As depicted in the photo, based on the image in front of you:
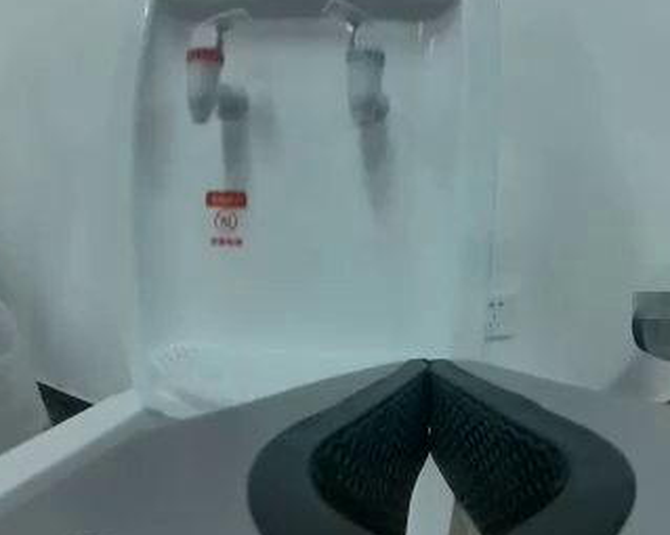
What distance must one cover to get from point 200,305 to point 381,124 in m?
0.208

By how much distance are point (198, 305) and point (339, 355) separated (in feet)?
0.407

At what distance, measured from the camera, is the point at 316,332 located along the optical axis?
0.267 meters

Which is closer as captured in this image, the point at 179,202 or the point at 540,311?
the point at 179,202

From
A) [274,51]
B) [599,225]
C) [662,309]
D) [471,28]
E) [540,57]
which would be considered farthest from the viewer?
[599,225]

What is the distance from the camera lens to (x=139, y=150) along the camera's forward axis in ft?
0.749

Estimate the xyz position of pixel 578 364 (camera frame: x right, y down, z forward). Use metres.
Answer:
(0.454, 0.211, 0.499)

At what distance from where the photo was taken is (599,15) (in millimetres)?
325

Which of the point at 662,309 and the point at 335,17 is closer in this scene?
the point at 662,309

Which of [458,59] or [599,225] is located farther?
[599,225]

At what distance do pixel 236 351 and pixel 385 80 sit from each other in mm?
251

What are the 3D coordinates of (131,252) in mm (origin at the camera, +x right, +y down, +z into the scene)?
(-161, -7, 245)

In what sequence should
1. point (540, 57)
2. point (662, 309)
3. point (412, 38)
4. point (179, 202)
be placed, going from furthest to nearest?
point (540, 57), point (179, 202), point (412, 38), point (662, 309)

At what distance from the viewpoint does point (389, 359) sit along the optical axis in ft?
0.842

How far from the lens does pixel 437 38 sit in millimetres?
185

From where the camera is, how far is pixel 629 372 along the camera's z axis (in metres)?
0.490

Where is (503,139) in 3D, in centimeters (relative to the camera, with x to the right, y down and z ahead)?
(26.0, -20.0, 42.3)

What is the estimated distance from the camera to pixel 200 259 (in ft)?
0.868

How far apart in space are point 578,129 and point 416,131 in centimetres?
40.9

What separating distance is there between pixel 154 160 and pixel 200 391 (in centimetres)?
17.4

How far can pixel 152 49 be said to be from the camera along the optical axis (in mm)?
208

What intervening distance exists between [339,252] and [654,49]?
717 millimetres

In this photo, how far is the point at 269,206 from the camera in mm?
247
